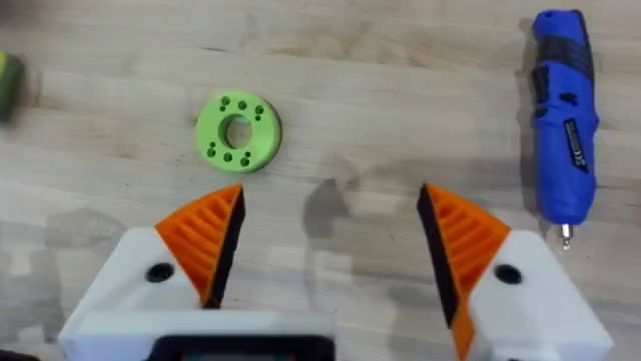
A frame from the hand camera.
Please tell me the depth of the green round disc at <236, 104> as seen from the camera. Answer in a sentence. Along the camera's viewing axis, the green round disc at <236, 104> is 388 millimetres out.
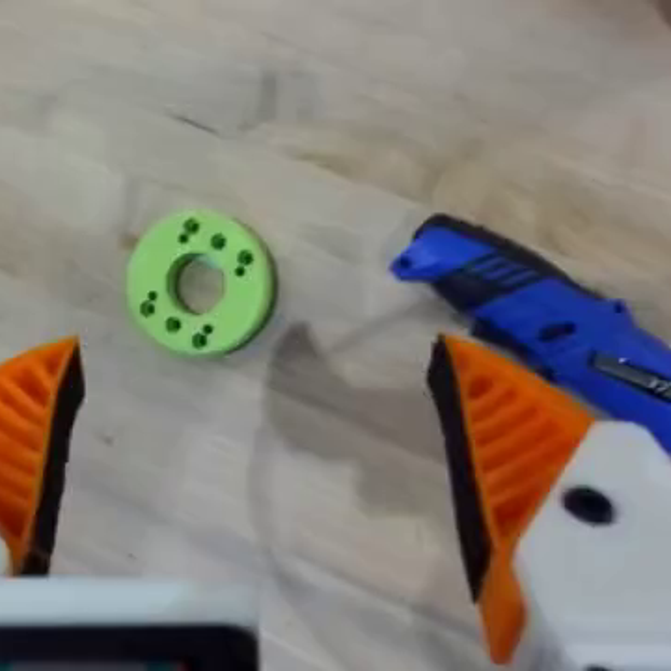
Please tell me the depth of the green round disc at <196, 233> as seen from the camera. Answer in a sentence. Along the camera's viewing axis, the green round disc at <196, 233> is 408 millimetres out.
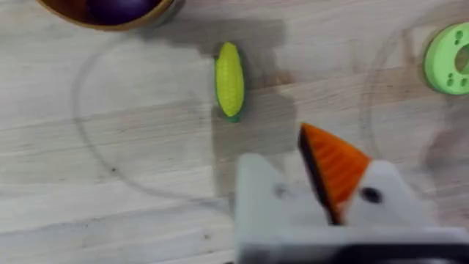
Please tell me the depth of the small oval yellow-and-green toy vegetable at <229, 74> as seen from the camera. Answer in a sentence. Along the camera's viewing axis, the small oval yellow-and-green toy vegetable at <229, 74> is 317 millimetres out.
